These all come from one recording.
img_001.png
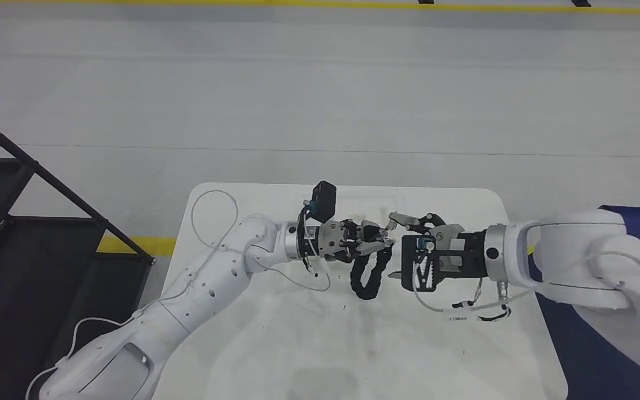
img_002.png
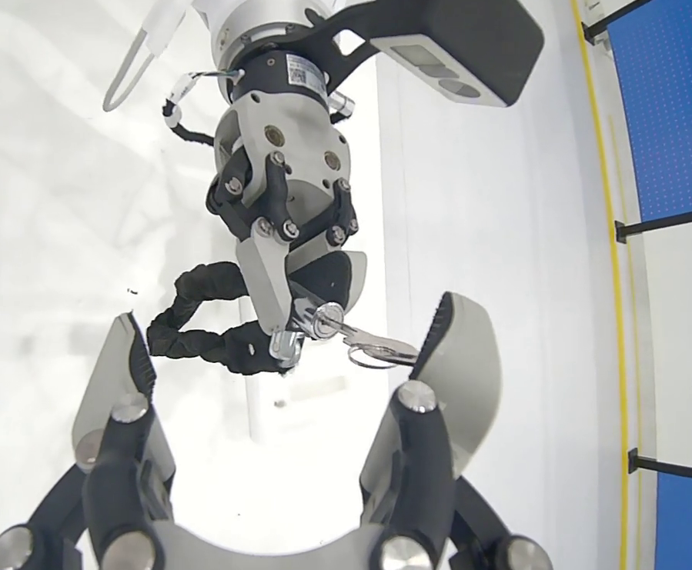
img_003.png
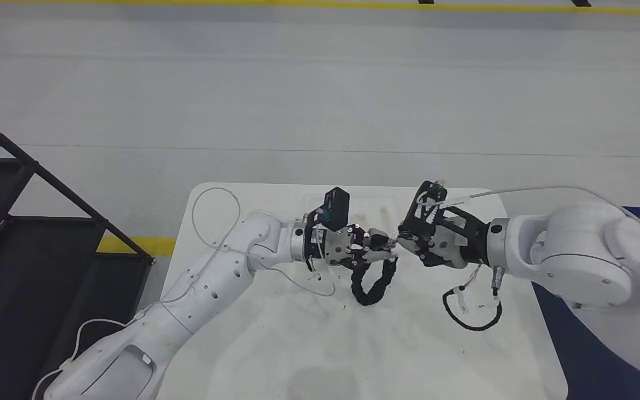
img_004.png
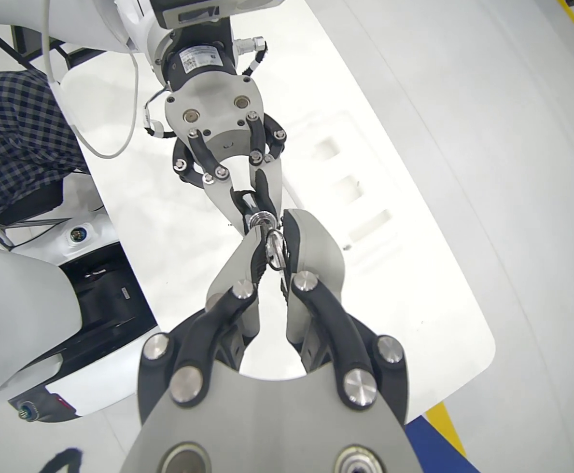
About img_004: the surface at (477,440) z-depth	1.1m
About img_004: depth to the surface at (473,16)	1.3m
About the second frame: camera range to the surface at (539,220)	2.3m
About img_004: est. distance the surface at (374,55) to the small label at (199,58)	1.5m
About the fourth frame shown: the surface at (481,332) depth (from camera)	0.5m
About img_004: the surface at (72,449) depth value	1.0m
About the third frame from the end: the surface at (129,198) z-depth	0.4m
